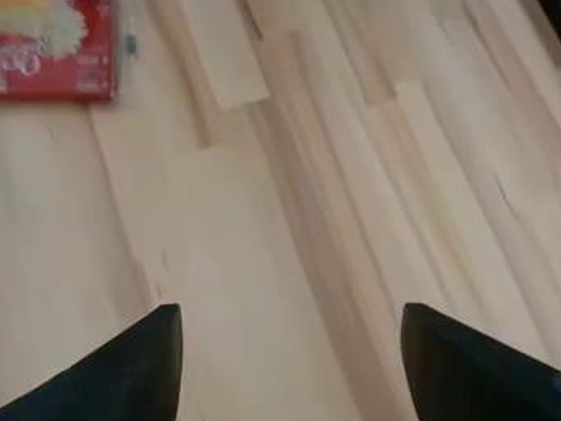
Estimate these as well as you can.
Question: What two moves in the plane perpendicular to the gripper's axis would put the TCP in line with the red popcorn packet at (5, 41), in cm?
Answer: Move the gripper 20 centimetres left and 5 centimetres up.

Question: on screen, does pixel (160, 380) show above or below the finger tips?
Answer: In the photo, pixel (160, 380) is below the finger tips.

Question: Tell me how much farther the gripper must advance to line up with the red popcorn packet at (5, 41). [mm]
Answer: 328 millimetres in the pointing direction.

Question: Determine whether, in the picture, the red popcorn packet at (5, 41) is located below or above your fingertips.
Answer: The red popcorn packet at (5, 41) appears above the fingertips in the picture.

